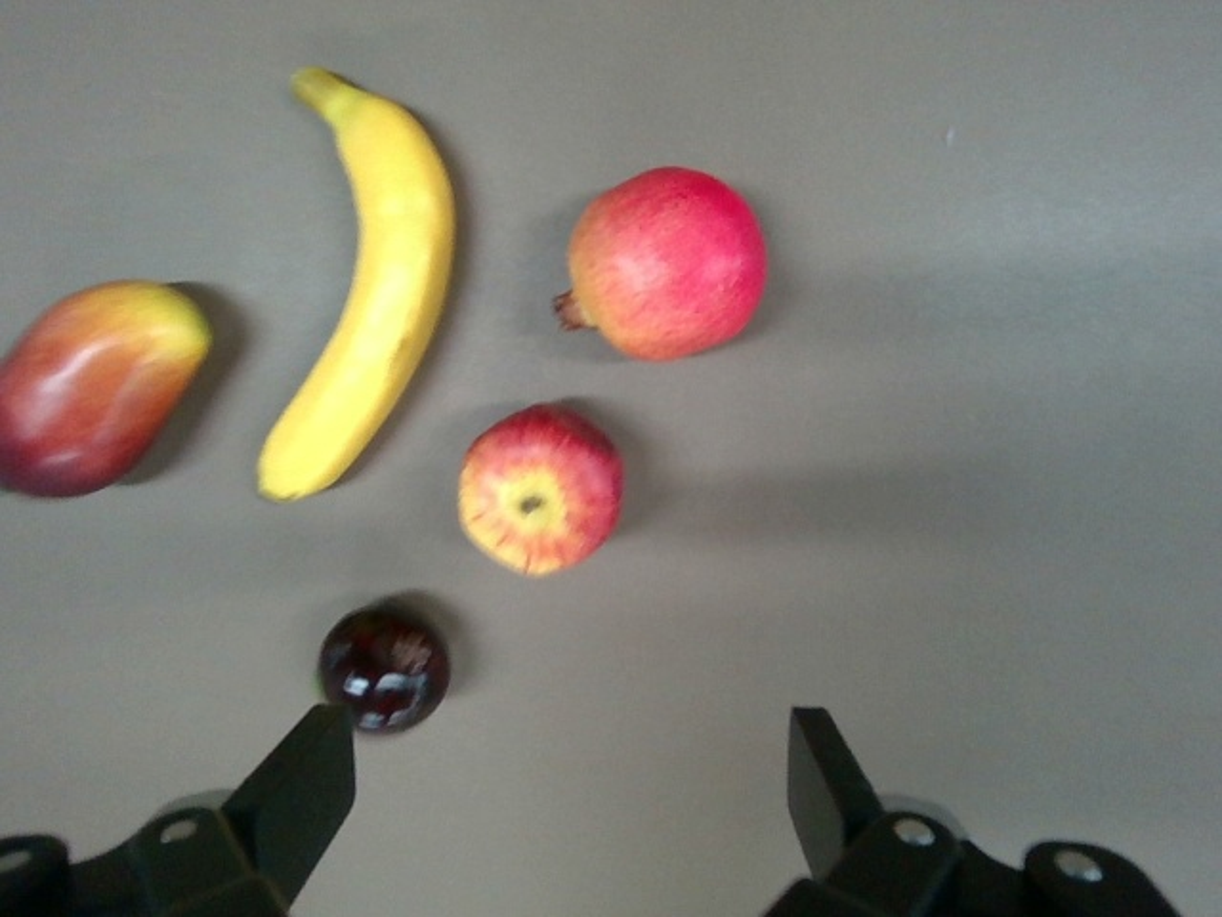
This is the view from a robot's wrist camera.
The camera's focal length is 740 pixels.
Teleop here, how wide is the apple so I can set the jaws? Tell me briefly. Approximately 69 mm.
distance camera the apple
Tell me briefly. Depth: 295 mm.
Say the depth of the dark round fruit. Answer in a sentence. The depth is 332 mm.
In three-dimensional space, how far apart are the dark round fruit at [384, 669] and the apple at [541, 488]? Tell me briefly. Roughly 117 mm in a straight line.
